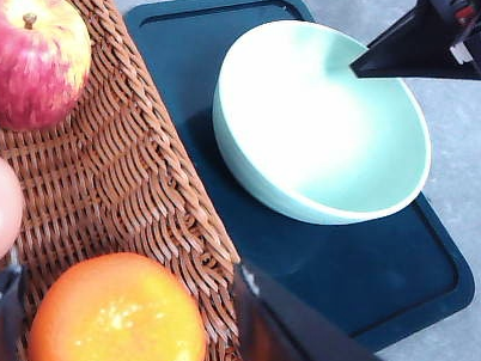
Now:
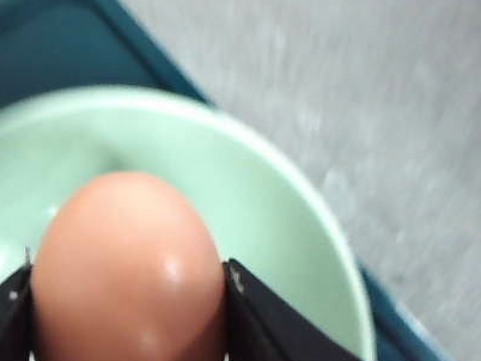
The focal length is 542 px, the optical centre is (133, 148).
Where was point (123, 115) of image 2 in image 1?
[334, 44]
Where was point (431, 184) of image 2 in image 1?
[455, 163]
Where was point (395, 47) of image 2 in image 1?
[448, 95]
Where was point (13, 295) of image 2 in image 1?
on the gripper
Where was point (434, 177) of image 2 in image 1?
[458, 161]
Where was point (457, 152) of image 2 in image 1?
[472, 155]
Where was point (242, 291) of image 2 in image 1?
on the gripper
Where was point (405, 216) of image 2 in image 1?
[438, 171]
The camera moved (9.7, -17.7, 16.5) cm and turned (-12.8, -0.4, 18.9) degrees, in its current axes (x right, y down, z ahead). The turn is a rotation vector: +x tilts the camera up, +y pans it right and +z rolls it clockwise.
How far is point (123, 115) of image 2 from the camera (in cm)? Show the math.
Same point in image 1: (334, 44)
Lens distortion: small
Without the rotation = (334, 44) rotated by (12.8, 0.4, -18.9) degrees = (286, -156)
Shift in y = -156 - 115 = -271 px
Pixels from centre = -156 - 148 = -304 px
Depth = (focal length * move down - pixels from centre * move ahead) / shift = (542 * (-17.7) - (-304) * 16.5) / (-271) = (-9593.4 - (-5016)) / (-271) = -4577.4 / (-271) = 16.9 cm
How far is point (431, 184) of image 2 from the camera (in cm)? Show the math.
Same point in image 1: (455, 163)
Lens distortion: small
Without the rotation = (455, 163) rotated by (12.8, 0.4, -18.9) degrees = (440, -70)
Shift in y = -70 - 184 = -254 px
Pixels from centre = -70 - 148 = -218 px
Depth = (focal length * move down - pixels from centre * move ahead) / shift = (542 * (-17.7) - (-218) * 16.5) / (-254) = (-9593.4 - (-3597)) / (-254) = -5996.4 / (-254) = 23.6 cm
